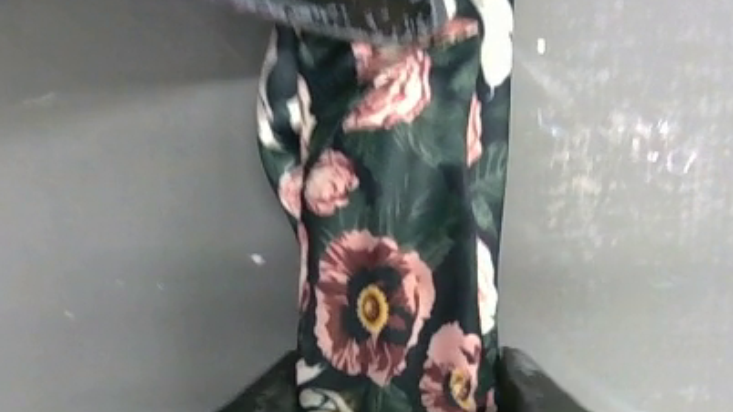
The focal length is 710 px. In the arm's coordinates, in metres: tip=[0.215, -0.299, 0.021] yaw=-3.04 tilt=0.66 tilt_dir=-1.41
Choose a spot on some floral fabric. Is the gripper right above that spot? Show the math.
Floral fabric: at (383, 139)
Going straight down, the gripper lands at: (404, 368)
Offset right in the picture ≈ -0.003 m
Offset up in the picture ≈ 0.048 m
Picture right, in the arm's axes = (cos(yaw), sin(yaw)) = (cos(-3.04), sin(-3.04)) = (-0.995, -0.101)
Picture up, in the arm's axes = (-sin(yaw), cos(yaw)) = (0.101, -0.995)
Move = offset right × picture right + offset up × picture up = -0.003 × (-0.995, -0.101) + 0.048 × (0.101, -0.995) = (0.008, -0.047) m
New position = tip + move = (0.215, -0.299) + (0.008, -0.047) = (0.223, -0.346) m
Distance to move = √(0.008² + (-0.047)²) = 0.048 m
Lined up (within 0.02 m)? 0.048 ≥ 0.02, so no
